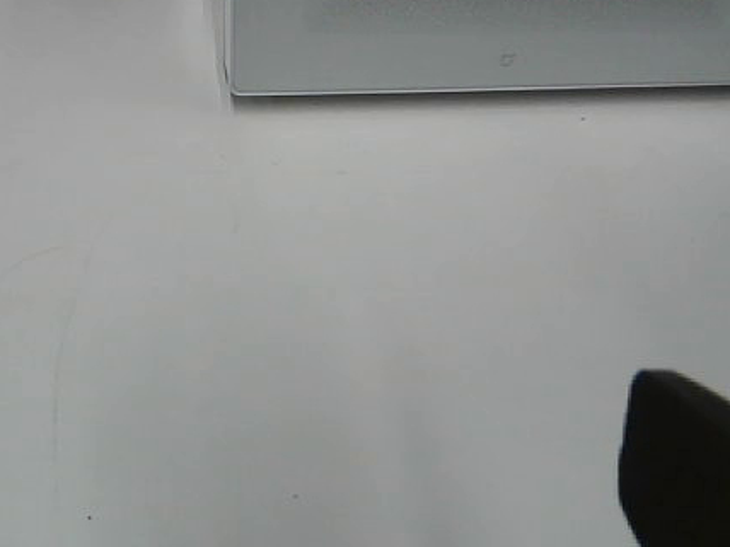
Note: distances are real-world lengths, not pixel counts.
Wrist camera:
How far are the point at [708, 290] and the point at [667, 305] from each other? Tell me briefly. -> 0.029m or so.
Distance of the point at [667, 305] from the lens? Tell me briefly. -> 0.475m or so.
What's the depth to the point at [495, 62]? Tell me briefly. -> It's about 0.532m away.
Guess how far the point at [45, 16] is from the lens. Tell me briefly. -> 0.567m from the camera.
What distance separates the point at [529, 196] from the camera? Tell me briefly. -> Somewhere near 0.514m.
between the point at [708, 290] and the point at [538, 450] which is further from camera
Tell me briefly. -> It's the point at [708, 290].
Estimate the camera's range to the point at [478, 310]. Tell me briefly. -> Close to 0.456m.
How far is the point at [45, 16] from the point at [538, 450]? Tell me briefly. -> About 0.431m.
